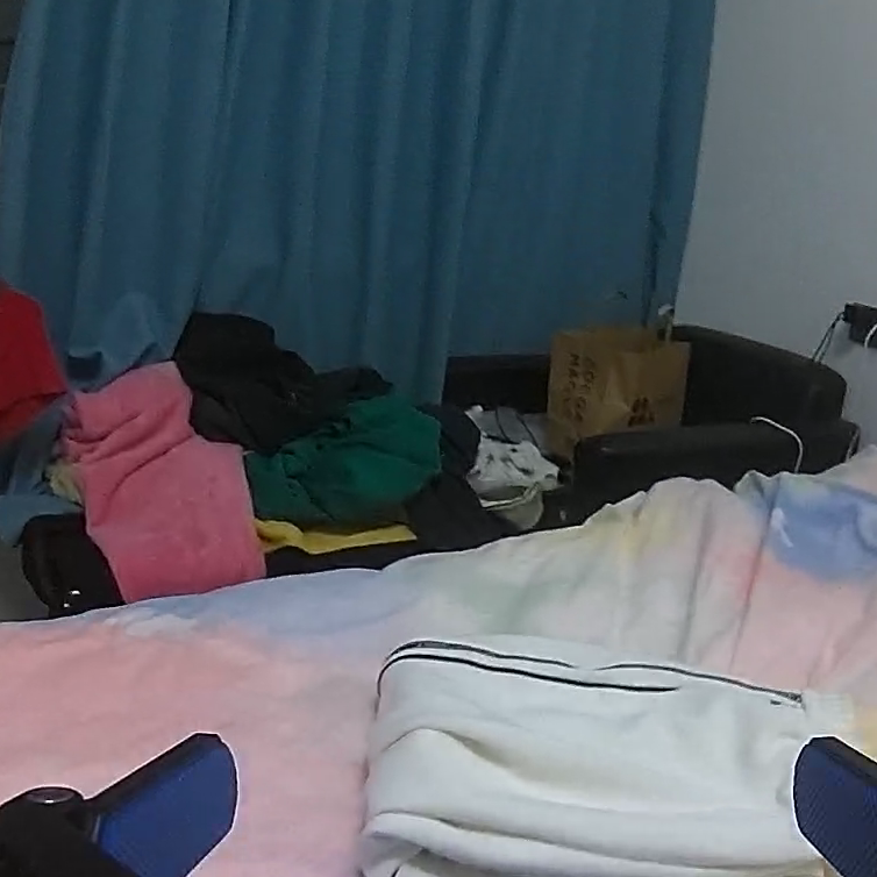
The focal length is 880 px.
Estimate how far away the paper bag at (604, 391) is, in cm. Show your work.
Physical size: about 29.9 cm
Endpoints: (548, 391), (685, 391)
Apparent size = 685 - 548 = 137 px
Depth = focal length * physical size / apparent size = 880 * 29.9 / 137 = 192.1 cm
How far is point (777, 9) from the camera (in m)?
1.713
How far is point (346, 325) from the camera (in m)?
1.847
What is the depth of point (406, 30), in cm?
161.6
